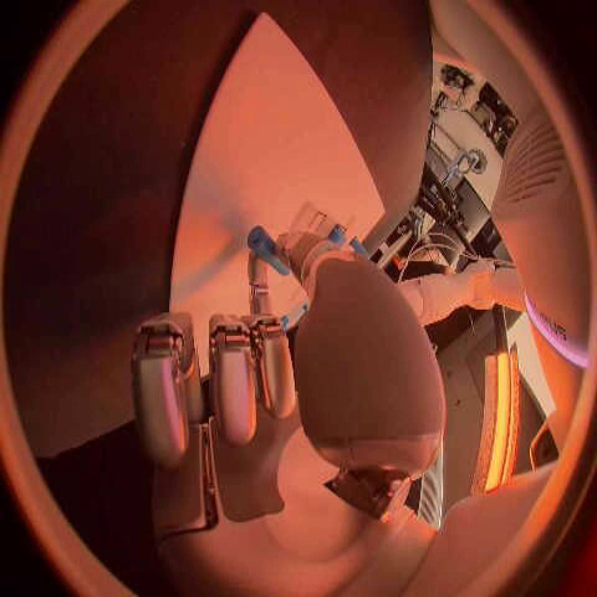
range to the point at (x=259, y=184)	11 cm
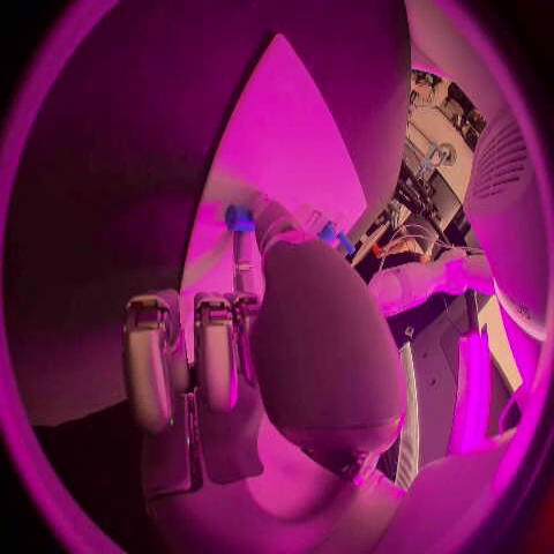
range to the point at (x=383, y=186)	33 cm
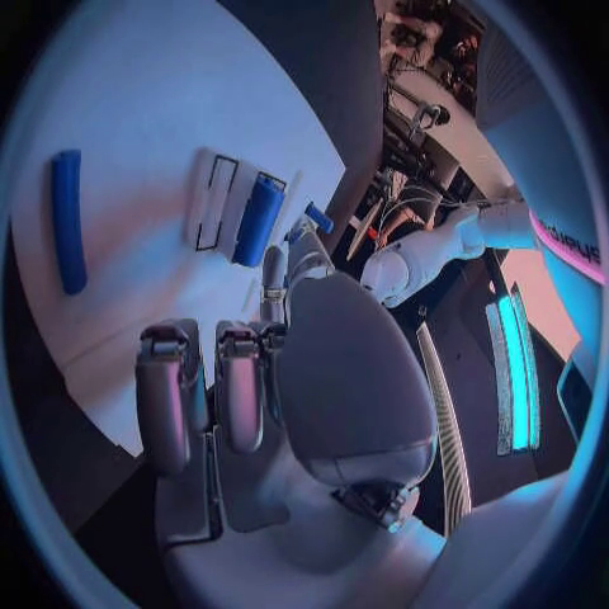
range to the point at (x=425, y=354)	223 cm
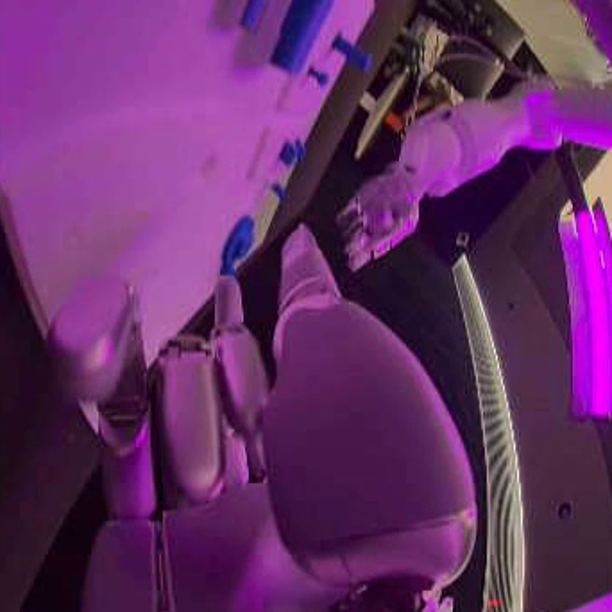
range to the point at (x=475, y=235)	258 cm
